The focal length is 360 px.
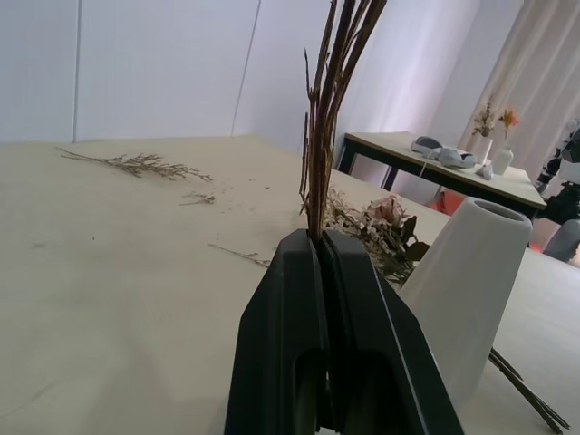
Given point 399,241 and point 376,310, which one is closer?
point 376,310

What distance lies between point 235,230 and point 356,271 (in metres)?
0.348

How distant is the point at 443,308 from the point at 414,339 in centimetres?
17.3

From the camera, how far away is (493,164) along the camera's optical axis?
1408 mm

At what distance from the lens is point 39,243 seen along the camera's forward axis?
0.980 ft

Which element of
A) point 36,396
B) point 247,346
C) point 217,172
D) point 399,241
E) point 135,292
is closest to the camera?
point 247,346

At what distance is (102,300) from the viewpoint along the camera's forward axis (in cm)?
25.8

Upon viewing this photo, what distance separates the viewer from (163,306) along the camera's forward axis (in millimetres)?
268

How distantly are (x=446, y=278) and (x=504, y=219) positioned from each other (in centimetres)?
4.7

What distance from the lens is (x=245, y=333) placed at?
6.4 centimetres

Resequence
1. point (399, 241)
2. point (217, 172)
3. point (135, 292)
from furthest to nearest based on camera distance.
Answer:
point (217, 172) → point (399, 241) → point (135, 292)

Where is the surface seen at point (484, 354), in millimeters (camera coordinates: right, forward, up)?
(125, 229, -88)

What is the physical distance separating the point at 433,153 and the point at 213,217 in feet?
3.427

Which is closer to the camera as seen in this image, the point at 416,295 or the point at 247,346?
the point at 247,346

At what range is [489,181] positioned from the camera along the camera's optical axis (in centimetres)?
119.9

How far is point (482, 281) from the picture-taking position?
0.683ft

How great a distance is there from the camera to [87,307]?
24.9 cm

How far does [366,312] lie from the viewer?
2.51 inches

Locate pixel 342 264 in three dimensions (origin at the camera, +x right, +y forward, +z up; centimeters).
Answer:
(1.1, 7.4, -0.9)

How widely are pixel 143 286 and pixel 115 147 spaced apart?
0.347m

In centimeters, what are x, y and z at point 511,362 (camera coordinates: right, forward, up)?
(19.6, 31.5, -12.8)

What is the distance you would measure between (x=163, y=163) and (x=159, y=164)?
0.012 metres

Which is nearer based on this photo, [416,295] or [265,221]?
[416,295]
